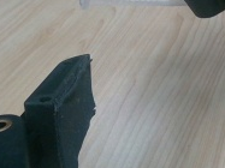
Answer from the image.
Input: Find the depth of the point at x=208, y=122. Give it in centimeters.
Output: 24 cm
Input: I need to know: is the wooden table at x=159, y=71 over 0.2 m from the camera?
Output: Yes
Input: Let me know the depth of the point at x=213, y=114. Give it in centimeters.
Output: 24 cm
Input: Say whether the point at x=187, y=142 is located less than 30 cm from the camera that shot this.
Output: Yes
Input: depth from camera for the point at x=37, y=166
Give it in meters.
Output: 0.08 m
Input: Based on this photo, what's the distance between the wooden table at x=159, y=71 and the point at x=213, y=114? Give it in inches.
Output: 3 in
